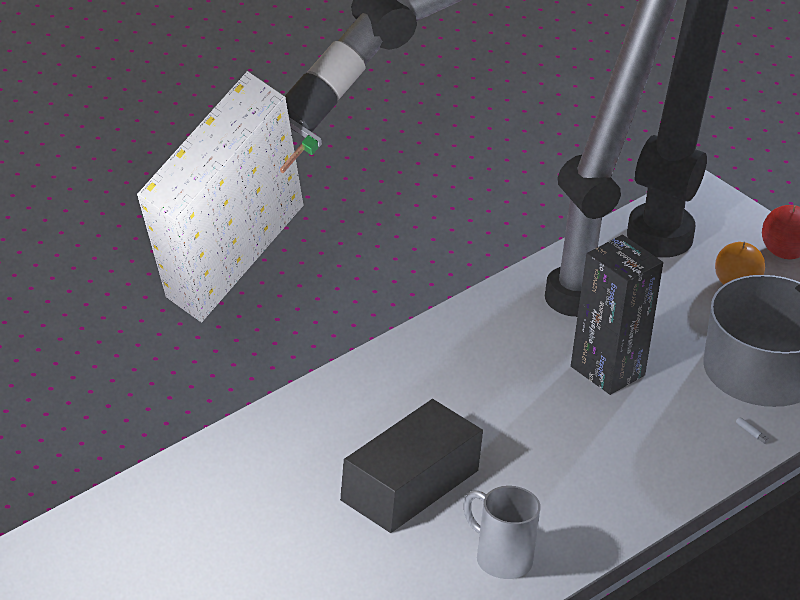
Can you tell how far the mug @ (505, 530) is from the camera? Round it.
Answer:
approx. 3.8 m
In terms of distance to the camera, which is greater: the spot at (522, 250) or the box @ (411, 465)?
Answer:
the spot at (522, 250)
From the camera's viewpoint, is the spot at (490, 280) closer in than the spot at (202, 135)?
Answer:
no
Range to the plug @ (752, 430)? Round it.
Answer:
approx. 4.1 m
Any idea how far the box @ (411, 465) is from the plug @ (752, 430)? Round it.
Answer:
approx. 0.5 m
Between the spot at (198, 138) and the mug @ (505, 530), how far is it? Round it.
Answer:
approx. 0.6 m
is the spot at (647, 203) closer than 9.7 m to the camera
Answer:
yes
